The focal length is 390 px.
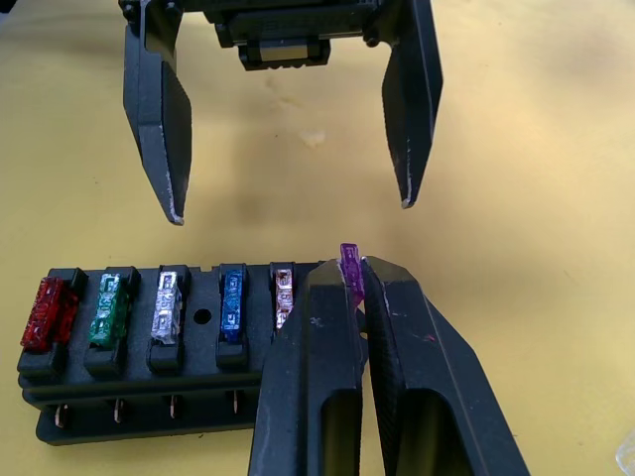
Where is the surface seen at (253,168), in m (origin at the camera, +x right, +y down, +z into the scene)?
(-0.029, -0.033, 0.180)

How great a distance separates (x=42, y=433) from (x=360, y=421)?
10.0cm

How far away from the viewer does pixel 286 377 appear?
0.206 feet

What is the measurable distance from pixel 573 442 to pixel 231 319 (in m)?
0.11

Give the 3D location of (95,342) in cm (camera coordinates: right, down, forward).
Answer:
(-5.7, 2.6, 10.2)

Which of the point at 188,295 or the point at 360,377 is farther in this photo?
the point at 188,295

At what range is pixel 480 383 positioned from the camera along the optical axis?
0.06 meters

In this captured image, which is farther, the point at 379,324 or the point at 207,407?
the point at 207,407

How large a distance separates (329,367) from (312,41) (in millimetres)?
121

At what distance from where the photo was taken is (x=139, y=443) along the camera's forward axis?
0.389 ft

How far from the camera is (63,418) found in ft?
0.36

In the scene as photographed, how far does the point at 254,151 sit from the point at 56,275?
99mm

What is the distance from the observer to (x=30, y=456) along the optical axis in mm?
114

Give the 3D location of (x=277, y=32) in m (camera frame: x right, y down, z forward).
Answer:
(-0.014, -0.072, 0.137)

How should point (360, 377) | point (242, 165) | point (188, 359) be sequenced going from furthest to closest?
point (242, 165) > point (188, 359) > point (360, 377)

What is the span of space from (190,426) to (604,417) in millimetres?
130

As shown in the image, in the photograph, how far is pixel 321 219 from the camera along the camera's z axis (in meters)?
0.17

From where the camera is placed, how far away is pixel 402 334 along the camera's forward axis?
67mm

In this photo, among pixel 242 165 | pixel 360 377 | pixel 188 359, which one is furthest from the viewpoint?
pixel 242 165

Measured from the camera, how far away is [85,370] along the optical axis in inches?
4.07

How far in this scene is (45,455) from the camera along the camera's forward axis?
11.4 cm

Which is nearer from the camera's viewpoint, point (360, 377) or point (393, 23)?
point (360, 377)

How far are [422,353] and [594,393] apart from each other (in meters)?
0.11
